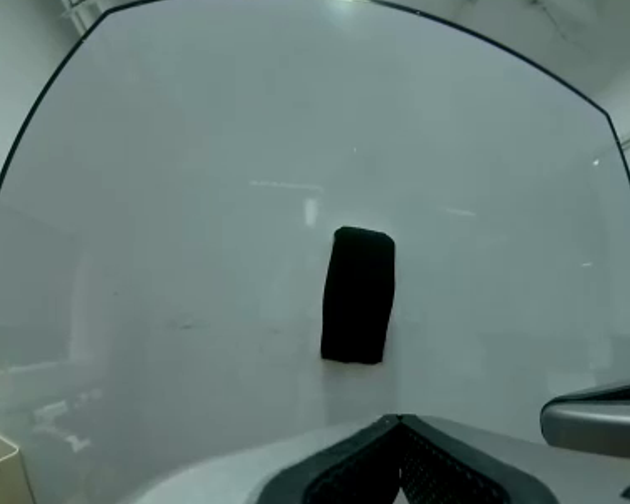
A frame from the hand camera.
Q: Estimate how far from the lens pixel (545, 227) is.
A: ~24.5 cm
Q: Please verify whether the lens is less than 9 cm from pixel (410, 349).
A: no
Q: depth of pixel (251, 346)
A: ~21.2 cm
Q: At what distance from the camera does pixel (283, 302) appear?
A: ~22.2 cm
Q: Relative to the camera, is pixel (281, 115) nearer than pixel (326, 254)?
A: no
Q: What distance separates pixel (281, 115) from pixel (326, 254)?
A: ~16.3 cm
